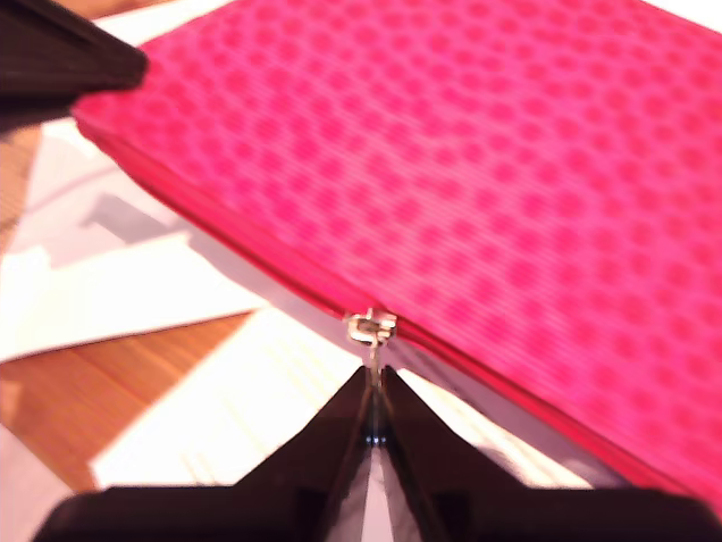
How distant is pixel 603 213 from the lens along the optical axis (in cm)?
13.5

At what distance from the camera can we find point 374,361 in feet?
0.42

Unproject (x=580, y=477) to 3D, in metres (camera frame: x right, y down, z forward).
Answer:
(0.057, 0.054, 0.133)

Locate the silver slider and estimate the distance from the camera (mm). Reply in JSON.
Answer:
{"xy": [370, 328], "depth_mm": 124}

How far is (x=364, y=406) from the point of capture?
108 millimetres

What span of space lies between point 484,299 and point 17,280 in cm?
20.2

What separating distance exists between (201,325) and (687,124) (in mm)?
167

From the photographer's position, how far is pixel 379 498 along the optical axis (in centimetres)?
14.4

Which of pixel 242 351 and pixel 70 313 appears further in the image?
pixel 70 313

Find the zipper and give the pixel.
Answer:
(225, 232)

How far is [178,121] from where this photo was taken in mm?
143

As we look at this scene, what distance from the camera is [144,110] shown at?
0.14 meters

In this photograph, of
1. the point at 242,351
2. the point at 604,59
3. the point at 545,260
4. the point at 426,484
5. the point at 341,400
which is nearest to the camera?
the point at 426,484

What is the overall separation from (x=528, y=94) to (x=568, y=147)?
0.02 m

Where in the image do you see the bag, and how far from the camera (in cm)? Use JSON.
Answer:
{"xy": [485, 169], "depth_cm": 14.1}

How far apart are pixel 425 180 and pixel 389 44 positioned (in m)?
0.05

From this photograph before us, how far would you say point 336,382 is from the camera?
163 millimetres

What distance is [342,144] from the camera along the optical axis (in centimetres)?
14.4

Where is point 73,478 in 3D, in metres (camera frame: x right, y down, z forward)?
(-0.096, 0.069, 0.172)

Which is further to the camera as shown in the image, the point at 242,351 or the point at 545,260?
the point at 242,351
